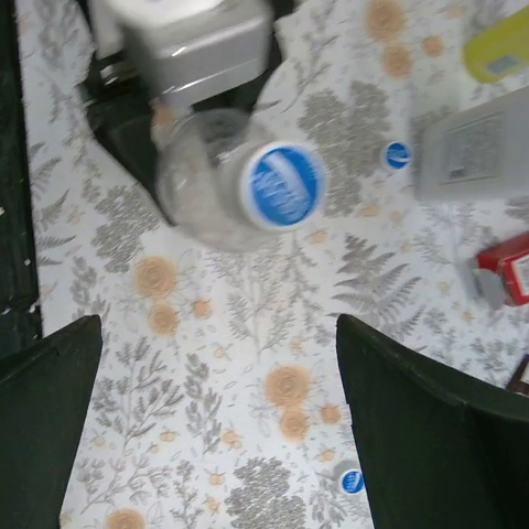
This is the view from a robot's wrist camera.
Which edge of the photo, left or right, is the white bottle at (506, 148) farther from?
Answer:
Left.
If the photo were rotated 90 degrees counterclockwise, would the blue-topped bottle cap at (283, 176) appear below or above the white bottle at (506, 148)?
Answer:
Below.
